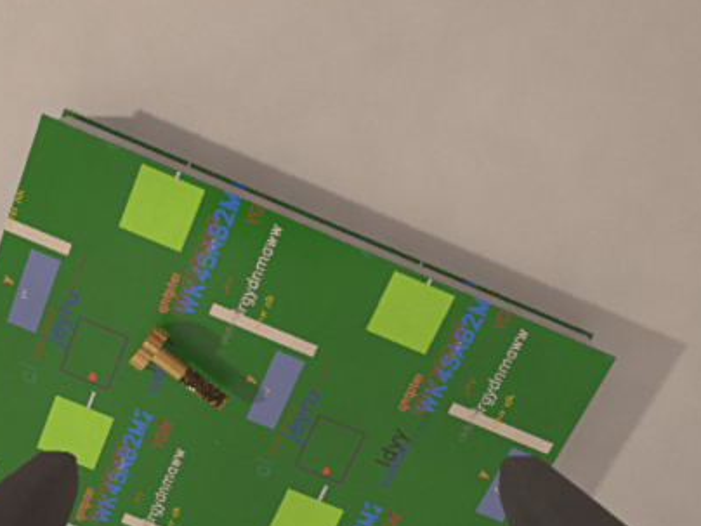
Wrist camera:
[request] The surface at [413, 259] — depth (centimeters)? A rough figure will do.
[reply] 24 cm
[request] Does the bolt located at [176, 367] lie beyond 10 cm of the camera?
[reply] Yes
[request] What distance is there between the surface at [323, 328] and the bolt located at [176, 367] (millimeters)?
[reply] 46 mm
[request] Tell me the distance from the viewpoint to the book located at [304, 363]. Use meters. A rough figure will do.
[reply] 0.23 m
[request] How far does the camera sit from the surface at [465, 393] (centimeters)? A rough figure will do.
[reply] 23 cm
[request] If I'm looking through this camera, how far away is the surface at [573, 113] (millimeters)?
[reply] 232 mm
